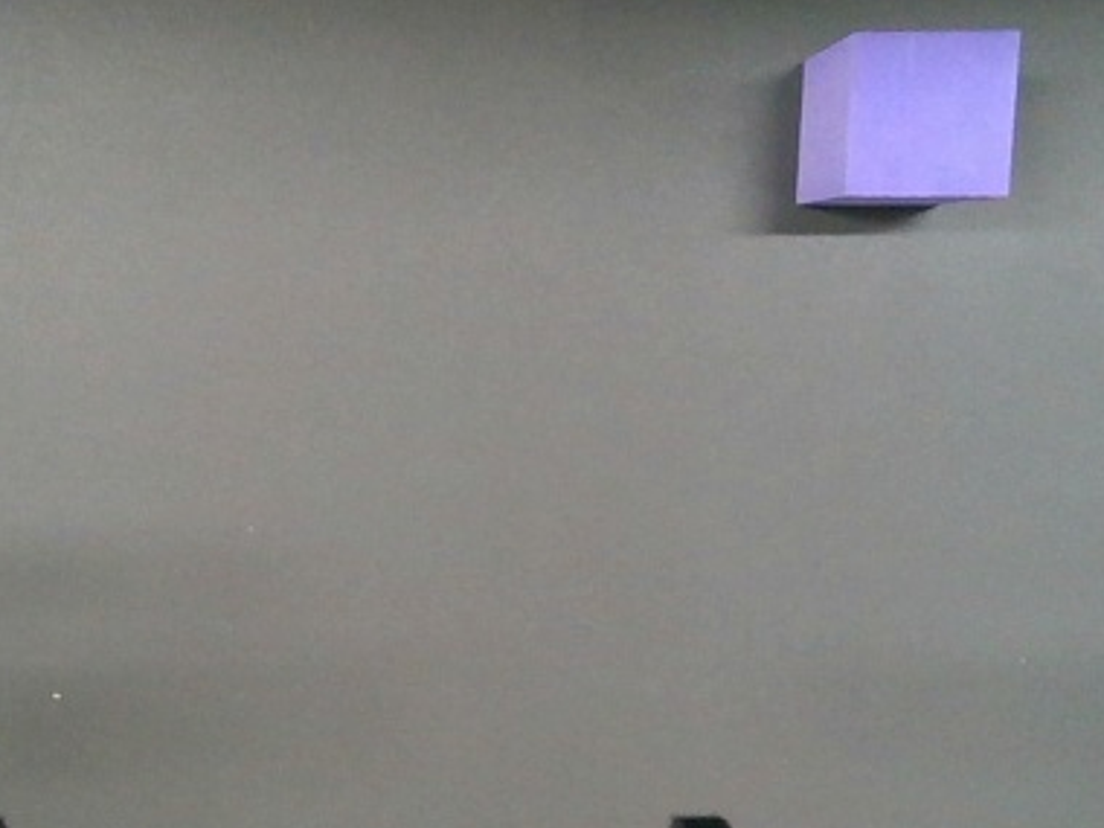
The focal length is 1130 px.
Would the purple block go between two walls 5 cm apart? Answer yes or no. No.
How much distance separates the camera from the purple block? About 41.4 cm.
